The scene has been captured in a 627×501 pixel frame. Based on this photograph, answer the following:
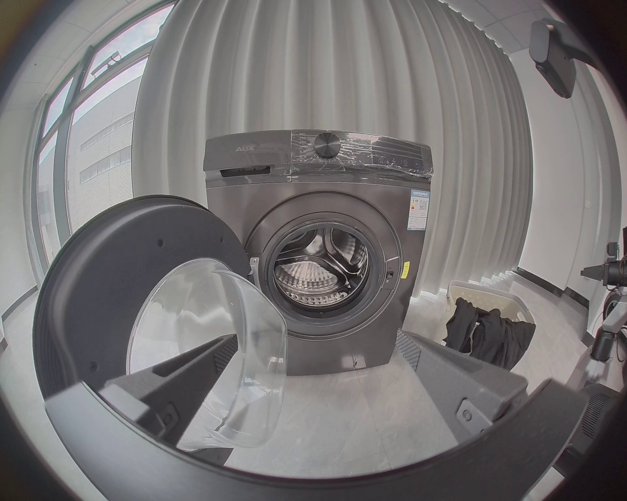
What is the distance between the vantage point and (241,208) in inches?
15.01

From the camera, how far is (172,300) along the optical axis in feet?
0.51

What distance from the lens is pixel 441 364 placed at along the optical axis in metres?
0.05

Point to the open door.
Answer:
(131,280)

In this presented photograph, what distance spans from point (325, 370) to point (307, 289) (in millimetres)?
345

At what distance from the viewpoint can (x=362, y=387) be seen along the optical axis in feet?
1.77

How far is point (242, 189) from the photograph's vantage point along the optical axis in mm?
365

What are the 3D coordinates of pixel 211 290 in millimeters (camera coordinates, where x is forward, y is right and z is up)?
(227, -152, -60)

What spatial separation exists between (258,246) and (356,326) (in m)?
0.40

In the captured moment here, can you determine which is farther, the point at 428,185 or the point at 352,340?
the point at 352,340

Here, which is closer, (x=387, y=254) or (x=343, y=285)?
(x=387, y=254)

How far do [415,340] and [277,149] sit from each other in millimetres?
401

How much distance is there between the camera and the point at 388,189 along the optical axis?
1.264 ft

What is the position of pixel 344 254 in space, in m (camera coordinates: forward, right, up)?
(0.762, 0.143, -0.021)

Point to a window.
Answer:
[91,149]

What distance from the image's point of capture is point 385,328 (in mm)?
535

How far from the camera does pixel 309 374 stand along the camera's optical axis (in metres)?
0.59

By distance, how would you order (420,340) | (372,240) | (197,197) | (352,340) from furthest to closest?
(197,197) → (352,340) → (372,240) → (420,340)

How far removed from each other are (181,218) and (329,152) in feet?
1.02
